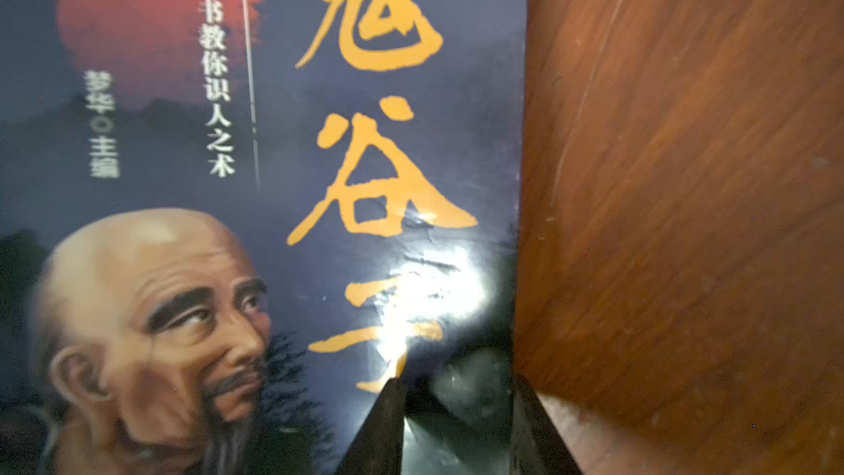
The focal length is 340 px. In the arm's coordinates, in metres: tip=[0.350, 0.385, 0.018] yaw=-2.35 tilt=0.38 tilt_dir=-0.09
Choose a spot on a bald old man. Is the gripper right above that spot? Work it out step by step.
Bald old man: at (151, 318)
Where the gripper would land: (467, 401)
Offset right in the image ≈ -0.089 m
Offset up in the image ≈ 0.020 m
Image right, in the arm's axes = (cos(yaw), sin(yaw)) = (cos(-2.35), sin(-2.35)) = (-0.703, -0.711)
Image up, in the arm's axes = (-sin(yaw), cos(yaw)) = (0.711, -0.703)
Move = offset right × image right + offset up × image up = -0.089 × (-0.703, -0.711) + 0.020 × (0.711, -0.703) = (0.077, 0.049) m
New position = tip + move = (0.350, 0.385) + (0.077, 0.049) = (0.427, 0.434) m
Length of the move = √(0.077² + 0.049²) = 0.091 m
Lined up (within 0.02 m)? 0.091 ≥ 0.02, so no
